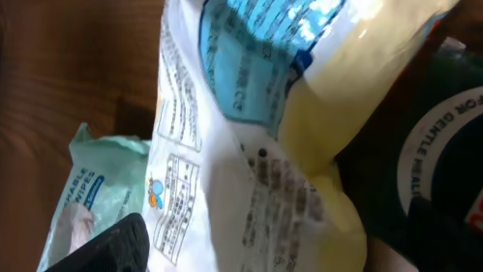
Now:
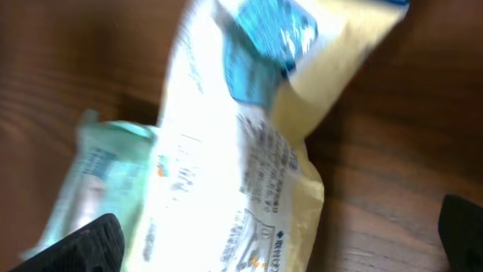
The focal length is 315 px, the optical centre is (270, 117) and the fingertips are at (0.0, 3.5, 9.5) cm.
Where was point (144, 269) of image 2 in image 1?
out of view
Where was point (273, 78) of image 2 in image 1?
[278, 76]
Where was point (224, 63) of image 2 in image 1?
[203, 60]
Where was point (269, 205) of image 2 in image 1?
out of view
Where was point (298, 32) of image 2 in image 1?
[314, 3]
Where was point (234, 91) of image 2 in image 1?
[219, 102]
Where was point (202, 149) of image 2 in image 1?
[195, 176]
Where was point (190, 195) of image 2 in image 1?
[184, 235]
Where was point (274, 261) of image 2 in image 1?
out of view
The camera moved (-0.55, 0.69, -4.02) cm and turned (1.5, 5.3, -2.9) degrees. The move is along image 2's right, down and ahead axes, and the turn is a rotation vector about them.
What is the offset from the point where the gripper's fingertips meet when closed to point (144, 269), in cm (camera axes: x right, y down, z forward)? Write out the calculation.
Same point in image 1: out of view, so can't triangulate
Depth ≈ 15.1 cm
Right of the camera = (x − centre x) × depth ÷ focal length = (144 − 270) × 15.1 ÷ 315 = -6.0 cm
Down from the camera = (y − centre y) × depth ÷ focal length = (269 − 117) × 15.1 ÷ 315 = 7.3 cm
Offset = (right, down, depth) − fingertips = (-6.0, 7.3, 15.1) − (0.0, 3.5, 9.5) = (-6.0, 3.8, 5.6) cm
Between the fingers? no
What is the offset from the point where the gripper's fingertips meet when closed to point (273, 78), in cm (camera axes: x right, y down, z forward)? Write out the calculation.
Same point in image 1: (278, 76)
Lens distortion: small
With the camera's turn undone = (278, 76) rotated by (-1.5, -5.3, 2.9) degrees = (251, 84)
Shift in x = 251 − 273 = -22 px
Pixels from centre = 251 − 270 = -19 px
Depth = (focal length × move right − pixels from centre × move ahead) ÷ shift = (315 × (-0.55) − (-19) × (-4.02)) ÷ (-22) = (-173.25 − 76.38) ÷ (-22) = -249.63 ÷ (-22) = 11.3 cm
Right of the camera = (x − centre x) × depth ÷ focal length = (273 − 270) × 11.3 ÷ 315 = 0.1 cm
Down from the camera = (y − centre y) × depth ÷ focal length = (78 − 117) × 11.3 ÷ 315 = -1.4 cm
Offset = (right, down, depth) − fingertips = (0.1, -1.4, 11.3) − (0.0, 3.5, 9.5) = (0.1, -4.9, 1.8) cm
Between the fingers? no
